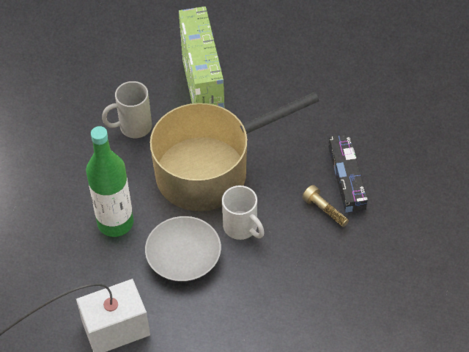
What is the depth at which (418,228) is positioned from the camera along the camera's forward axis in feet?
7.647

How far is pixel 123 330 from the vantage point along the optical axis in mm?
2140

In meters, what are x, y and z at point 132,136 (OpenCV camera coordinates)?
(-0.224, -0.086, 2.476)

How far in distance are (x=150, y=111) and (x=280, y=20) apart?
1.316 feet

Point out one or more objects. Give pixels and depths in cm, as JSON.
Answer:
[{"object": "mug", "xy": [241, 213], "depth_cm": 224.8}]

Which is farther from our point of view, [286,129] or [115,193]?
[286,129]

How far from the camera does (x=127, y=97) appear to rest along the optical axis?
2467 millimetres

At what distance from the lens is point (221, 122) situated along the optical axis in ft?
7.916

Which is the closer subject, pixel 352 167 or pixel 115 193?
pixel 115 193

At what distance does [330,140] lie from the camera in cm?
242.0

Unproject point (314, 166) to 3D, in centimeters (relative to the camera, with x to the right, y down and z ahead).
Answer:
(17.0, -2.0, 242.6)

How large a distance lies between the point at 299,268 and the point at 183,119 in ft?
1.350

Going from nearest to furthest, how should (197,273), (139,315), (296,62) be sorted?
(139,315) → (197,273) → (296,62)

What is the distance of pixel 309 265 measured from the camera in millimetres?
2283

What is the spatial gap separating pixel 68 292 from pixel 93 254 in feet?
0.974

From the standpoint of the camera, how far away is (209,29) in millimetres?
2437

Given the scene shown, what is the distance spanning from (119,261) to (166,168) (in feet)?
0.805

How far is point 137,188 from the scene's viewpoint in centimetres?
240.2
